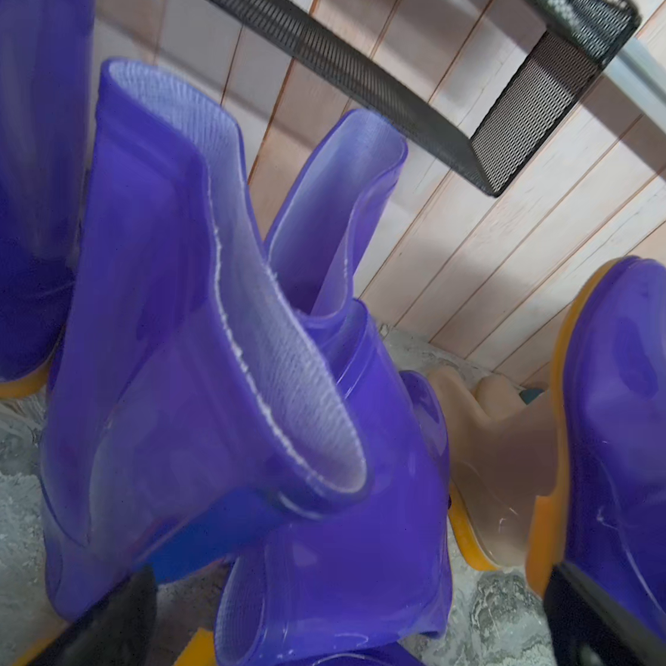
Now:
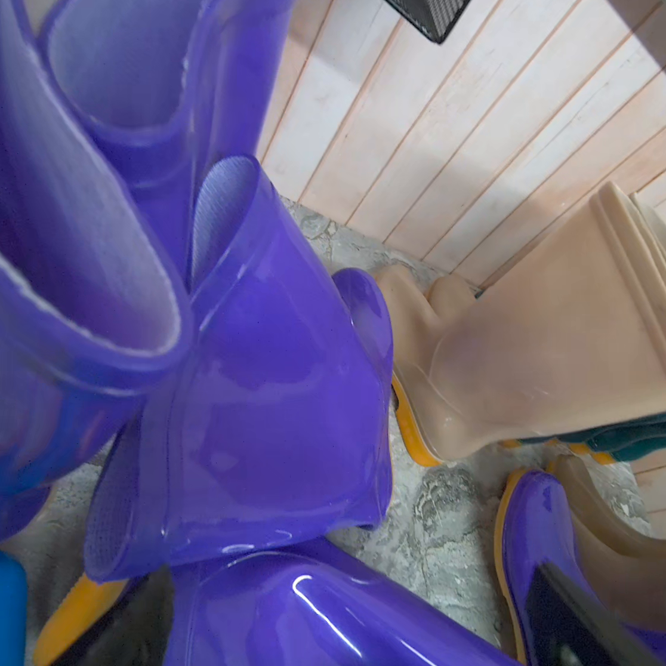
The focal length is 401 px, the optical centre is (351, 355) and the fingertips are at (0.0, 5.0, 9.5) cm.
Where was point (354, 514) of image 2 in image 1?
[423, 621]
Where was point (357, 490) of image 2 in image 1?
[425, 595]
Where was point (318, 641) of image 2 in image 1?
out of view
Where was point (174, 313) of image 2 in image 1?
[360, 457]
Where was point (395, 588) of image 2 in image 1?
out of view
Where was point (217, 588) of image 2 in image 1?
out of view
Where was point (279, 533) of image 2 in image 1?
[358, 636]
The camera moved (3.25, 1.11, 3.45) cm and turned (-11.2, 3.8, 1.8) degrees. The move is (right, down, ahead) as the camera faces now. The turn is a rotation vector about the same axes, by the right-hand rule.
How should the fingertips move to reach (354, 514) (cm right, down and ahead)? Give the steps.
Same point in image 1: (423, 621)
Lens distortion: small
With the camera's turn undone = (423, 621) rotated by (11.2, -3.8, -1.8) degrees = (396, 516)
Parallax in x = 396 − 354 = 42 px
Pixels from centre = 396 − 351 = 45 px
Depth = (focal length × move right − pixels from centre × move ahead) ÷ parallax = (401 × 3.25 − 45 × 3.45) ÷ 42 = (1303.25 − 155.25) ÷ 42 = 1148 ÷ 42 = 27.3 cm
Right of the camera ≈ 0.2 cm
Down from the camera ≈ 10.2 cm
From the fingertips = (right, down, depth) − fingertips = (0.2, 10.2, 27.3) − (0.0, 5.0, 9.5) = (0.2, 5.2, 17.8) cm
Between the fingers? no
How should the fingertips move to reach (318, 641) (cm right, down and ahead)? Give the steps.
Same point in image 1: out of view, so can't triangulate
Depth by eye ≈ 21.0 cm
Right of the camera ≈ -1.7 cm
Down from the camera ≈ 14.0 cm
From the fingertips = (right, down, depth) − fingertips = (-1.7, 14.0, 21.0) − (0.0, 5.0, 9.5) = (-1.7, 9.0, 11.5) cm
Between the fingers? no
